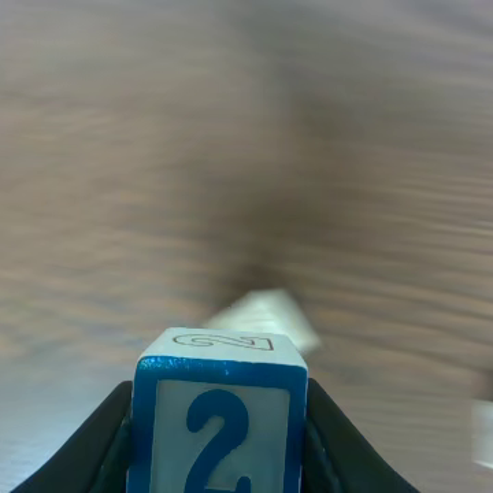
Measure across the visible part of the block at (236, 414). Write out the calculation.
True span ≈ 3.0 cm
Edge pixels: (131, 408), (304, 418)
Span in pixels = √((304 - 131)² + (418 - 408)²) = 173 px
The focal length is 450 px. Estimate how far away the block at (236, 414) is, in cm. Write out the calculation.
Distance from the camera = focal length · true span / span in pixels = 450 · 3.0 / 173 = 7.8 cm
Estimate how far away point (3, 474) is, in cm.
21.3
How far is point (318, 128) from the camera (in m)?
0.259
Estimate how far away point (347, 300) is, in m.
0.236
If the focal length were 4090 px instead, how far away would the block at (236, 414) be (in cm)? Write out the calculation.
Distance from the camera = focal length · true span / span in pixels = 4090 · 3.0 / 173 = 70.9 cm
